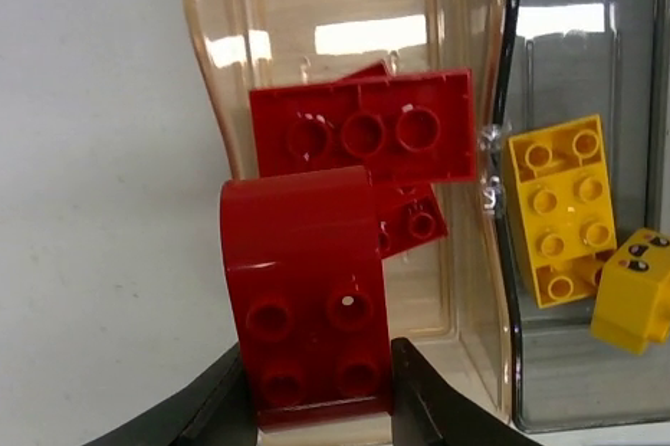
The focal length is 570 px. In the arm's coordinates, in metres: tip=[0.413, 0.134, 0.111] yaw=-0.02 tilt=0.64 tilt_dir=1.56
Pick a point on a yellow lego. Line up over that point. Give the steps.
Yellow lego: pixel (646, 279)
Going straight down, the gripper lands at: (326, 351)
Offset right in the picture ≈ 0.102 m
Offset up in the picture ≈ 0.009 m
Picture right, in the arm's axes = (cos(yaw), sin(yaw)) = (cos(-0.02), sin(-0.02)) = (1.000, -0.020)
Picture up, in the arm's axes = (-sin(yaw), cos(yaw)) = (0.020, 1.000)
Move = offset right × picture right + offset up × picture up = 0.102 × (1.000, -0.020) + 0.009 × (0.020, 1.000) = (0.102, 0.007) m
Target = tip + move = (0.413, 0.134) + (0.102, 0.007) = (0.515, 0.141) m
Length of the move = √(0.102² + 0.007²) = 0.102 m
Lined up before the move (within 0.02 m)? 0.102 ≥ 0.02, so no
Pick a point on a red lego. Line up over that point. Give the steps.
Red lego: pixel (301, 233)
Going straight down, the gripper lands at: (326, 351)
Offset right in the picture ≈ -0.003 m
Offset up in the picture ≈ 0.035 m
Picture right, in the arm's axes = (cos(yaw), sin(yaw)) = (cos(-0.02), sin(-0.02)) = (1.000, -0.020)
Picture up, in the arm's axes = (-sin(yaw), cos(yaw)) = (0.020, 1.000)
Move = offset right × picture right + offset up × picture up = -0.003 × (1.000, -0.020) + 0.035 × (0.020, 1.000) = (-0.002, 0.035) m
Target = tip + move = (0.413, 0.134) + (-0.002, 0.035) = (0.411, 0.169) m
Length of the move = √((-0.002)² + 0.035²) = 0.035 m
Lined up before the move (within 0.02 m)? 0.035 ≥ 0.02, so no
